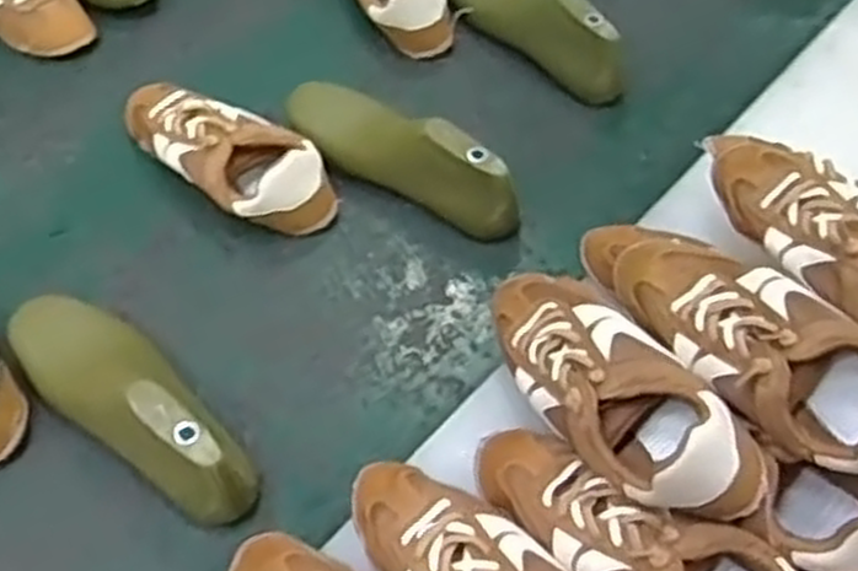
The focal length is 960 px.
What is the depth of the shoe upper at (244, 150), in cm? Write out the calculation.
Edges: (125, 114), (338, 206)
Physical size ≈ 20.5 cm
Apparent size = sqrt((338 - 125)^2 + (206 - 114)^2) = 232 px
Distance from the camera = focal length * physical size / apparent size = 960 * 20.5 / 232 = 84.8 cm
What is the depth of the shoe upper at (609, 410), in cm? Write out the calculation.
Edges: (497, 287), (758, 510)
Physical size ≈ 22.6 cm
Apparent size = sqrt((758 - 497)^2 + (510 - 287)^2) = 343 px
Distance from the camera = focal length * physical size / apparent size = 960 * 22.6 / 343 = 63.3 cm
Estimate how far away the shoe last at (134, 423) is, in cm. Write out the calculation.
Edges: (16, 309), (258, 502)
Physical size ≈ 22.3 cm
Apparent size = sqrt((258 - 16)^2 + (502 - 309)^2) = 310 px
Distance from the camera = focal length * physical size / apparent size = 960 * 22.3 / 310 = 69.1 cm
